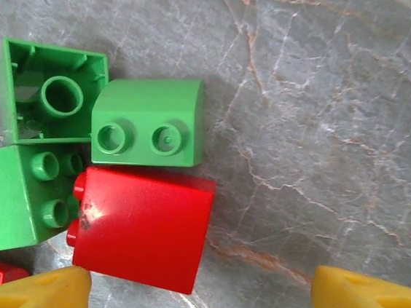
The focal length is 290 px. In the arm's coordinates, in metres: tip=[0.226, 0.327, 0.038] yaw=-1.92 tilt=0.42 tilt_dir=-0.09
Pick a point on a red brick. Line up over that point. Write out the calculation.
Red brick: pixel (144, 230)
Going straight down, the gripper lands at: (202, 279)
Gap right in the image ≈ -0.016 m
Gap up in the image ≈ 0.019 m
Image right, in the arm's axes = (cos(yaw), sin(yaw)) = (cos(-1.92), sin(-1.92)) = (-0.342, -0.940)
Image up, in the arm's axes = (-sin(yaw), cos(yaw)) = (0.940, -0.342)
Move = gap right · image right + gap up · image up = -0.016 · (-0.342, -0.940) + 0.019 · (0.940, -0.342) = (0.023, 0.009) m
New position = tip + move = (0.226, 0.327) + (0.023, 0.009) = (0.249, 0.336) m
Length of the move = √(0.023² + 0.009²) = 0.025 m
Lined up already (within 0.02 m)? 0.025 ≥ 0.02, so no
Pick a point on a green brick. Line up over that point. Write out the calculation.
Green brick: pixel (148, 122)
Going straight down, the gripper lands at: (202, 279)
Gap right in the image ≈ -0.015 m
Gap up in the image ≈ 0.050 m
Image right, in the arm's axes = (cos(yaw), sin(yaw)) = (cos(-1.92), sin(-1.92)) = (-0.342, -0.940)
Image up, in the arm's axes = (-sin(yaw), cos(yaw)) = (0.940, -0.342)
Move = gap right · image right + gap up · image up = -0.015 · (-0.342, -0.940) + 0.050 · (0.940, -0.342) = (0.052, -0.003) m
New position = tip + move = (0.226, 0.327) + (0.052, -0.003) = (0.278, 0.324) m
Length of the move = √(0.052² + (-0.003)²) = 0.052 m
Lined up already (within 0.02 m)? 0.052 ≥ 0.02, so no
